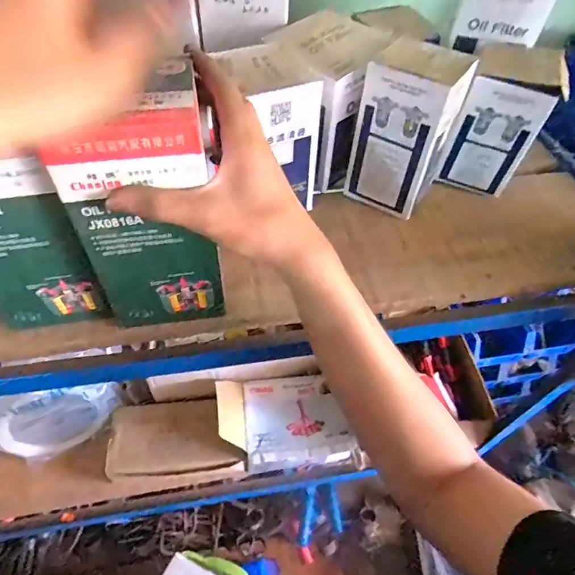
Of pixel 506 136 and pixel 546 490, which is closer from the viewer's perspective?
pixel 506 136

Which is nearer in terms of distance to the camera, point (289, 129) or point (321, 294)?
point (321, 294)

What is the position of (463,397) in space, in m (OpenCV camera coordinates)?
(0.345, 0.216, 0.840)

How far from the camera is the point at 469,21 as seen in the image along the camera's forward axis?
489mm

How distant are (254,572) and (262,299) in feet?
3.50

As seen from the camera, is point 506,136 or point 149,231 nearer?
point 149,231

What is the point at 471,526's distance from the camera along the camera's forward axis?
0.34 meters

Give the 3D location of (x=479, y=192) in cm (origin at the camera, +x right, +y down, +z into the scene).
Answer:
(24.3, -12.0, 54.1)

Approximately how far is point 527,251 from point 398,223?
14.8 cm

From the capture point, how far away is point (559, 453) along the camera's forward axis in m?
1.38

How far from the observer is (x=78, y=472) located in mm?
826

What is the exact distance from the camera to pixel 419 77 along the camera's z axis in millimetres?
397

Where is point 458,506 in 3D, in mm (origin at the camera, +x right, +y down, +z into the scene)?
(139, 178, 349)

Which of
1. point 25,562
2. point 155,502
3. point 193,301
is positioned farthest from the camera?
point 25,562

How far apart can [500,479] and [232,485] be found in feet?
1.96

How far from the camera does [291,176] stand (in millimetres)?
465

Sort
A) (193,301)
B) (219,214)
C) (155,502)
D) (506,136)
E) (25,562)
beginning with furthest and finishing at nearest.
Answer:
(25,562), (155,502), (506,136), (193,301), (219,214)

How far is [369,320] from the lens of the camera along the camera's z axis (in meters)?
0.34

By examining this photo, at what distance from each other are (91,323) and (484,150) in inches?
18.57

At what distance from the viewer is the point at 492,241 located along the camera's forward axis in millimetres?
474

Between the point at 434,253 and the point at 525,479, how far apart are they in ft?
3.96

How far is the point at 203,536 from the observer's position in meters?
1.18

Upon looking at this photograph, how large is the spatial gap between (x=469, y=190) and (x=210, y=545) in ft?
3.70
